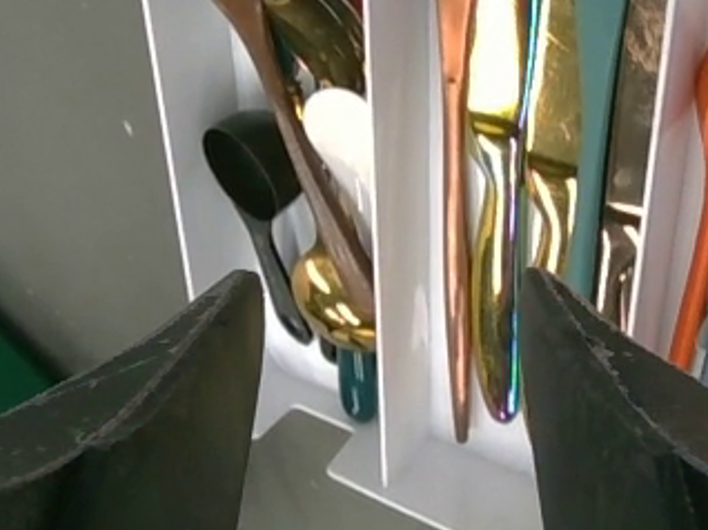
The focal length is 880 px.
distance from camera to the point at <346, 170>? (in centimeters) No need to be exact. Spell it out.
Twenty-seven centimetres

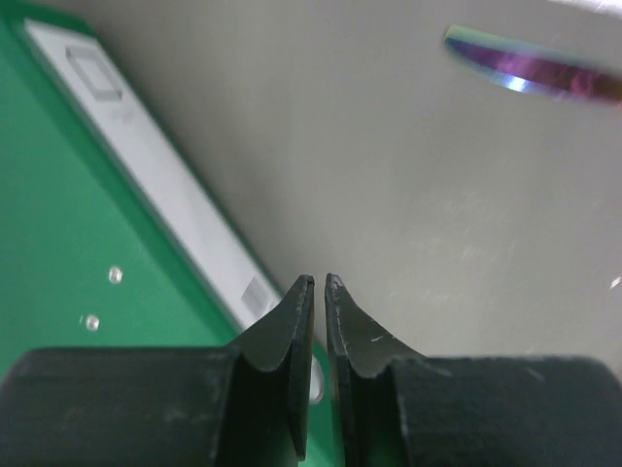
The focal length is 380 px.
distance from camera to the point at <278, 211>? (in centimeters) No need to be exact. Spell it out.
Twenty-four centimetres

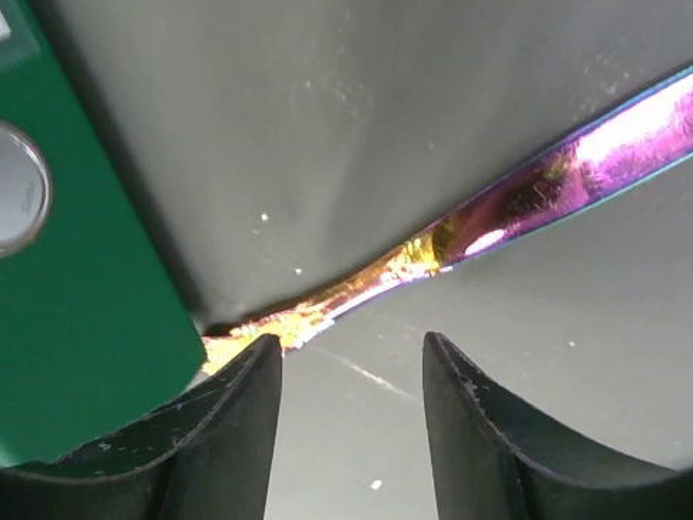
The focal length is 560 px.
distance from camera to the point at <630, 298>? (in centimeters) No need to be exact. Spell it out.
Fifteen centimetres

